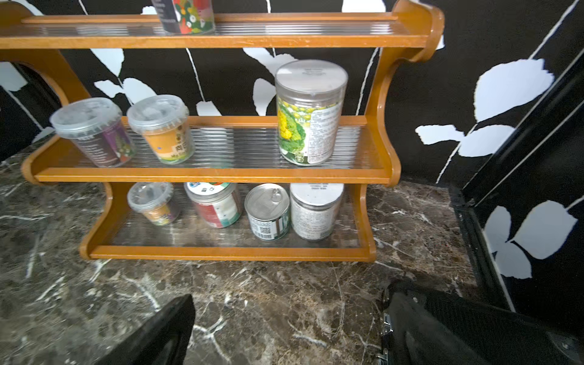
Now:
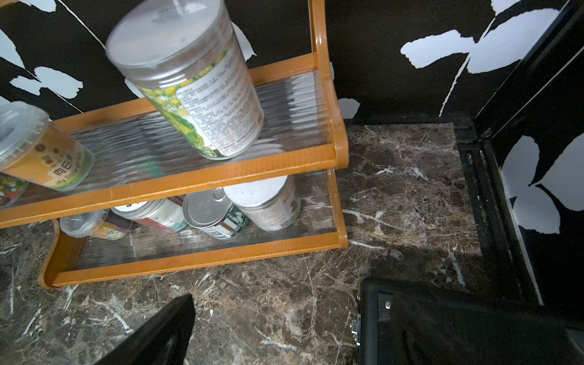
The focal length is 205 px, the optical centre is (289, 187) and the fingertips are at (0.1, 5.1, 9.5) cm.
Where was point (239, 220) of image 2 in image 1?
[285, 225]
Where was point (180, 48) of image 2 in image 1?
[328, 89]
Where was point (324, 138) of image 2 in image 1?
[379, 165]
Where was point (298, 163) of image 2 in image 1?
[364, 176]
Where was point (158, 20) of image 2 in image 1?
[306, 73]
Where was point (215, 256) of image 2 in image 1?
[258, 252]
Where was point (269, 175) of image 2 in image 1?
[342, 180]
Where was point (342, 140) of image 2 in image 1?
[398, 165]
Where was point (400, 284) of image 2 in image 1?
[423, 287]
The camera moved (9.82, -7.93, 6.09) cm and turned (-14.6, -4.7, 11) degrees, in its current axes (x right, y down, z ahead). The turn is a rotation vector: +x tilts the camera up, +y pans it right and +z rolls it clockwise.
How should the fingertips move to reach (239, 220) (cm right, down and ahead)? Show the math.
In image 1: (285, 225)
Lens distortion: small
Corrected for the turn = (285, 225) rotated by (14.6, 4.7, -11) degrees = (304, 171)
Parallax in x = 304 − 239 = 65 px
Pixels from centre = 304 − 289 = 15 px
Depth = (focal length × move right − pixels from centre × move ahead) ÷ parallax = (205 × 9.82 − 15 × 6.09) ÷ 65 = (2013.1 − 91.35) ÷ 65 = 1921.75 ÷ 65 = 29.6 cm
Right of the camera ≈ -7.1 cm
Down from the camera ≈ 4.4 cm
From the fingertips = (right, down, depth) − fingertips = (-7.1, 4.4, 29.6) − (0.1, 5.1, 9.5) = (-7.2, -0.7, 20.1) cm
Between the fingers? no
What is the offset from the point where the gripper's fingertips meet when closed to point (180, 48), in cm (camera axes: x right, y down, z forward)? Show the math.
In image 1: (328, 89)
Lens distortion: small
Corrected for the turn = (328, 89) rotated by (14.6, 4.7, -11) degrees = (325, 2)
Parallax in x = 325 − 180 = 145 px
Pixels from centre = 325 − 289 = 36 px
Depth = (focal length × move right − pixels from centre × move ahead) ÷ parallax = (205 × 9.82 − 36 × 6.09) ÷ 145 = (2013.1 − 219.24) ÷ 145 = 1793.86 ÷ 145 = 12.4 cm
Right of the camera ≈ -6.6 cm
Down from the camera ≈ -7.9 cm
From the fingertips = (right, down, depth) − fingertips = (-6.6, -7.9, 12.4) − (0.1, 5.1, 9.5) = (-6.7, -13.0, 2.9) cm
Between the fingers? no
